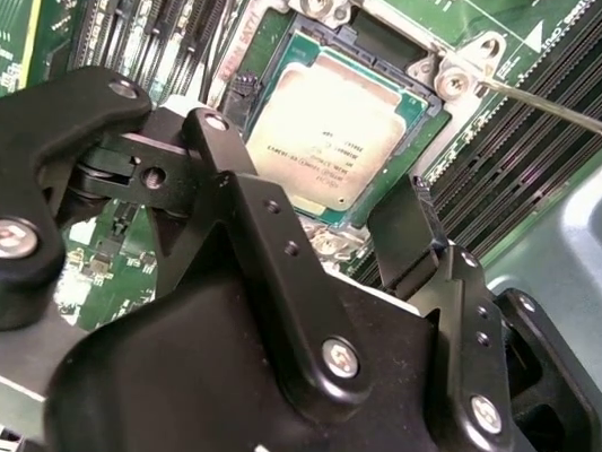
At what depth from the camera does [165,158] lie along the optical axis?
0.11 m

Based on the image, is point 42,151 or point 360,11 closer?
point 42,151

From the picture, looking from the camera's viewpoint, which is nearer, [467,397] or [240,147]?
[467,397]

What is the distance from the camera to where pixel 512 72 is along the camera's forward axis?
136 millimetres

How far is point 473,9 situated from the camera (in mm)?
125

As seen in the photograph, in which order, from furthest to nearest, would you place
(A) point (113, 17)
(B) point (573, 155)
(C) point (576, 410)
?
(B) point (573, 155)
(A) point (113, 17)
(C) point (576, 410)

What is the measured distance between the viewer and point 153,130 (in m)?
0.11

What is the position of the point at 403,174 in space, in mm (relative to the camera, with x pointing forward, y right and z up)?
(155, 35, 18)

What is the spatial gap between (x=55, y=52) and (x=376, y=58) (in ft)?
0.28

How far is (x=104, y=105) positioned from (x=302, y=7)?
57mm

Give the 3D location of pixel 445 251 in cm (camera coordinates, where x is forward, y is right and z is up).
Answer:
(12.5, 4.0, -0.7)

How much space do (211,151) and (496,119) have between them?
0.309 feet

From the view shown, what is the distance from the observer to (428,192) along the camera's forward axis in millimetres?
154

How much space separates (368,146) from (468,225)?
55mm

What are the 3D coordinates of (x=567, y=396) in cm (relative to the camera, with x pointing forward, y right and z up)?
(9.9, 5.9, -3.8)

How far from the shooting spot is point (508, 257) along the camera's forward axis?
178 mm

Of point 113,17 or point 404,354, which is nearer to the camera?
point 404,354

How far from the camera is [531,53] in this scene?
0.437 feet

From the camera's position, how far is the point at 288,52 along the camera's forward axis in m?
0.13

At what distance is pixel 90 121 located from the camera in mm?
88

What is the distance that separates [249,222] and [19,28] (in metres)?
0.10

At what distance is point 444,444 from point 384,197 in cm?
9.3

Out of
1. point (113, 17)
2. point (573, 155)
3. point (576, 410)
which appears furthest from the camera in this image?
point (573, 155)
